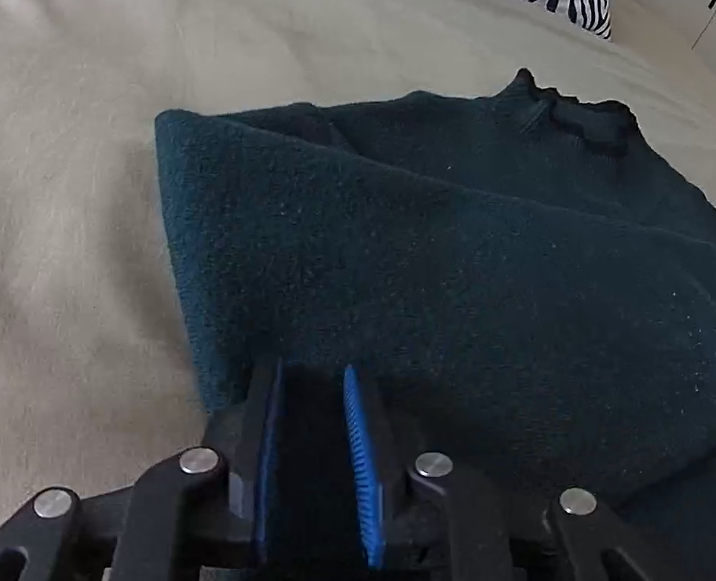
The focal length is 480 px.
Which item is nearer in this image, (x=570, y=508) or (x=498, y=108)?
(x=570, y=508)

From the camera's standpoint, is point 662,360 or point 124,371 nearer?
point 124,371

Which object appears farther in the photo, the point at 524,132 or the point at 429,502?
the point at 524,132

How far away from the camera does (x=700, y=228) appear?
281 millimetres

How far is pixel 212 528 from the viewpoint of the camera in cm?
7.0

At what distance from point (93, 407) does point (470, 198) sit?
0.495ft

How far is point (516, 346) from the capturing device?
0.504ft

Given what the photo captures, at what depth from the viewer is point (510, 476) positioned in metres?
0.129

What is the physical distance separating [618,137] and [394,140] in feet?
0.595

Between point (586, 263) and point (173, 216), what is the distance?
0.546 ft

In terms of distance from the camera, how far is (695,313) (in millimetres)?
206

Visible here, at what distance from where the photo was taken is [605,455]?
0.143 metres

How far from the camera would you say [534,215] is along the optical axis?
19.6 cm

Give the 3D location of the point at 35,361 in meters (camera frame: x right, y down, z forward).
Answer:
(-0.077, 0.019, 0.097)

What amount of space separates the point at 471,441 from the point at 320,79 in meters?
0.174

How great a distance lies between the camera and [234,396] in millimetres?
111

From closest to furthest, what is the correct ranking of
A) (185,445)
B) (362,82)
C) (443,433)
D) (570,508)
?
(570,508) → (185,445) → (443,433) → (362,82)

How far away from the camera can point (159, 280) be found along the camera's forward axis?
0.409ft

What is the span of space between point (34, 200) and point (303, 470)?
11.0 centimetres

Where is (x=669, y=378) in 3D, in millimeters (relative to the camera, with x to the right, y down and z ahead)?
(134, 40, 173)

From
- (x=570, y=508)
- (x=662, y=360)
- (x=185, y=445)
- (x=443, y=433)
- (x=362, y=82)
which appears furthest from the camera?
(x=362, y=82)

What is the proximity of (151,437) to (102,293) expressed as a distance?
0.041 m

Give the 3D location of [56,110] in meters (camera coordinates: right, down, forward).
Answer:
(-0.110, -0.065, 0.144)
